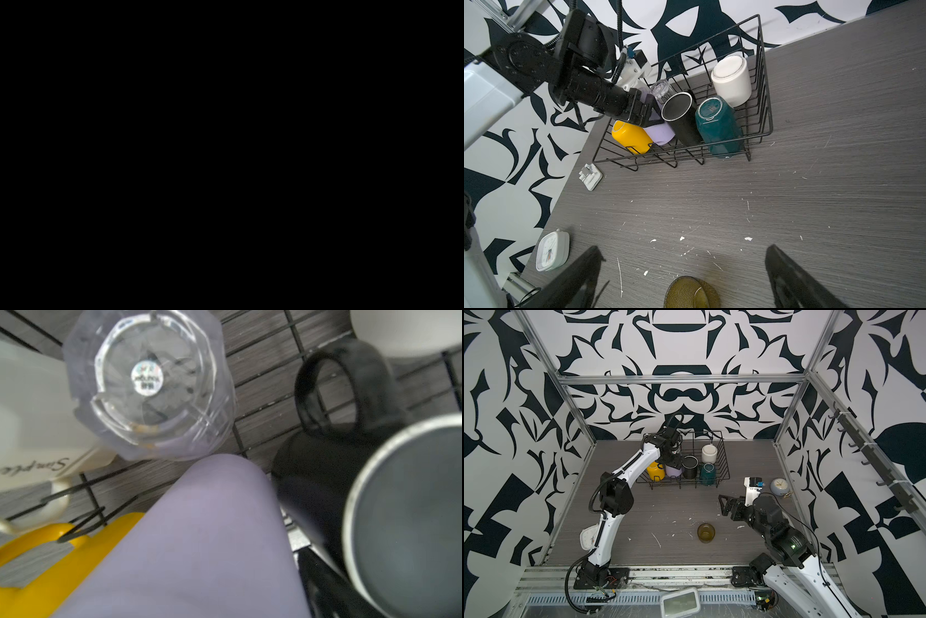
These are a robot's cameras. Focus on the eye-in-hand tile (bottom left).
The gripper should point straight at the lettered white mug at <1, 410>. How far must it move in each in-plane direction? Use a full sentence.
The alignment correction needed for the lettered white mug at <1, 410> in the tool frame is 8.6 cm to the left and 6.9 cm up.
Measured only along the gripper's pointing direction, how far away from the fingertips is the lettered white mug at <1, 410>? Use a full sentence.
Looking down the gripper's axis, the fingertips are behind the lettered white mug at <1, 410> by 1.4 cm.
